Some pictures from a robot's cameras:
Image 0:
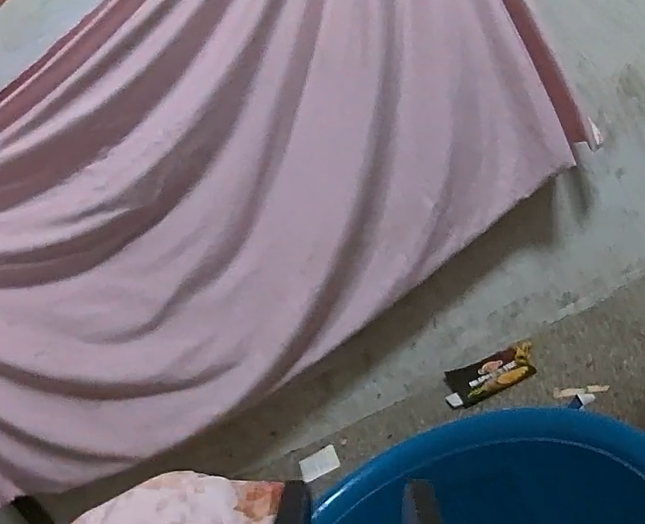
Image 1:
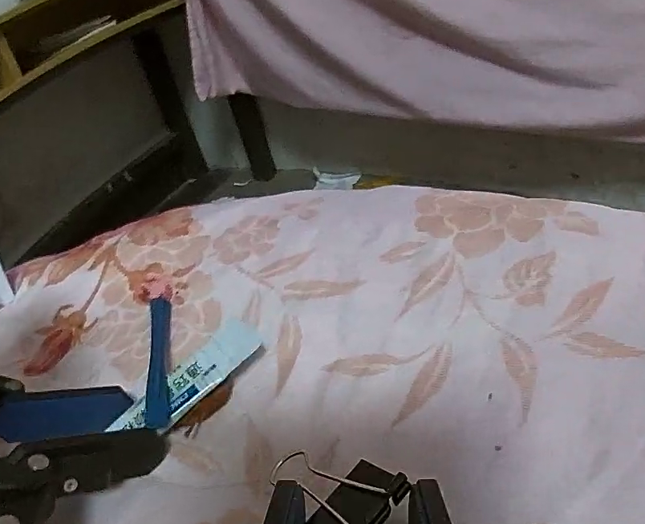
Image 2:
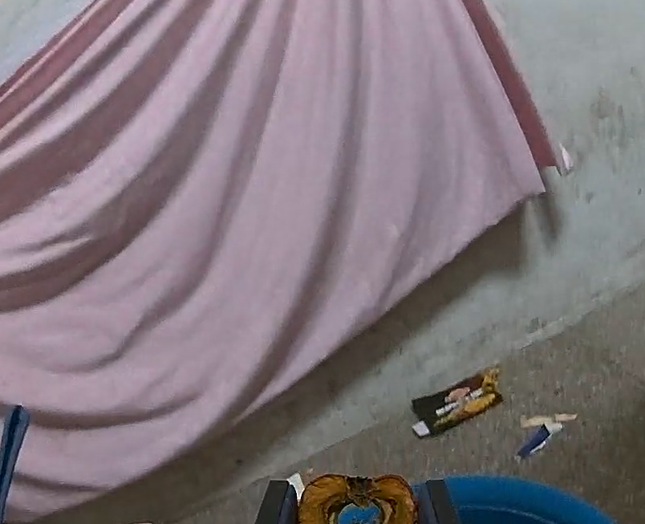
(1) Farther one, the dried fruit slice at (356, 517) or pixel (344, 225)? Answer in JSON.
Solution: {"answer": "pixel (344, 225)"}
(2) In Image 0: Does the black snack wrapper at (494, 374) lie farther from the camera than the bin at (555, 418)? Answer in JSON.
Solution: {"answer": true}
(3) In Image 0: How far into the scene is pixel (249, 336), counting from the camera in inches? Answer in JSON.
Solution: {"answer_in": 40.9}
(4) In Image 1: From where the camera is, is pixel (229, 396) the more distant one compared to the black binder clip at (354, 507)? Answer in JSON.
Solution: {"answer": true}
